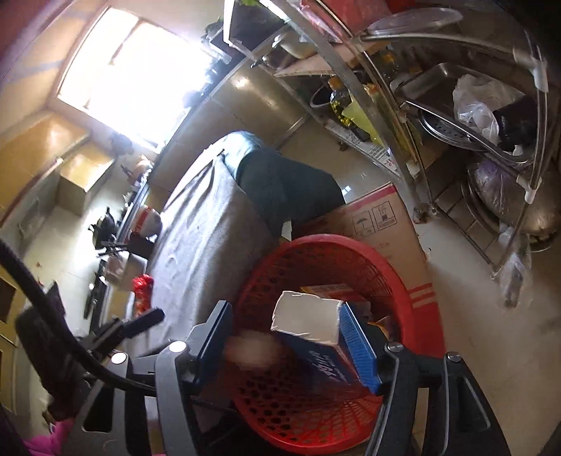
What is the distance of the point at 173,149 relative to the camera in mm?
1446

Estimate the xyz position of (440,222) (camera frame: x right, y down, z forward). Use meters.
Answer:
(0.514, -0.080, 0.568)

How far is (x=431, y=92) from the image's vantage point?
0.273m

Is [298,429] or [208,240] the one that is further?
[208,240]

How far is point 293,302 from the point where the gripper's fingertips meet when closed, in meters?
0.036

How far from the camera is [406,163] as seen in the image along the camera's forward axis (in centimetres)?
51.9

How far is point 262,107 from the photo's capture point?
134.9cm

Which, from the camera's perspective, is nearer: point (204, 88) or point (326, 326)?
point (326, 326)

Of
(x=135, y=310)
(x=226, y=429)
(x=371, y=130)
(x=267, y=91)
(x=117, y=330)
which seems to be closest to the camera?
(x=117, y=330)

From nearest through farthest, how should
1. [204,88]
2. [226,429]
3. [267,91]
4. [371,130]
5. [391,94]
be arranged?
[226,429] < [391,94] < [371,130] < [267,91] < [204,88]

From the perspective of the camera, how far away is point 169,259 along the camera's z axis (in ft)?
1.497

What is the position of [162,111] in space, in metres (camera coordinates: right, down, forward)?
(-1.242, -1.388, 1.612)

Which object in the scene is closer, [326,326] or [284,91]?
[326,326]

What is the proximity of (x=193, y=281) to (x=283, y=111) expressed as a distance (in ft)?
5.085

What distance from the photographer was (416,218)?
636mm

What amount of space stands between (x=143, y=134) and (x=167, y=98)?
1.584ft

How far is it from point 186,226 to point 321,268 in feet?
1.078

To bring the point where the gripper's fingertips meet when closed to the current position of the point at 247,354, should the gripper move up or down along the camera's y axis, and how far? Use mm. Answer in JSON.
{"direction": "down", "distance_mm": 106}

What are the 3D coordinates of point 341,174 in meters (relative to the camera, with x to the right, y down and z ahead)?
(0.293, -0.373, 1.031)

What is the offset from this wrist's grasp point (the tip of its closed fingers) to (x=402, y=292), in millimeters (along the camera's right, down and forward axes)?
(93, 0, 21)

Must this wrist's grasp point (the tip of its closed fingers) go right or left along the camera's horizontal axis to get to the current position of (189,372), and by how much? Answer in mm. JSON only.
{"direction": "left", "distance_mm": 38}

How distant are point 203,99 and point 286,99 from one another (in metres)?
0.614

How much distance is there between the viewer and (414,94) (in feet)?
0.949

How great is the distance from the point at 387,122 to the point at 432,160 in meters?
0.203

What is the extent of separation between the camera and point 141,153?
70.03 inches

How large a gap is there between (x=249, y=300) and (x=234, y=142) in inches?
14.56

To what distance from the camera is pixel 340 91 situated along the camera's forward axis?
56.6 centimetres
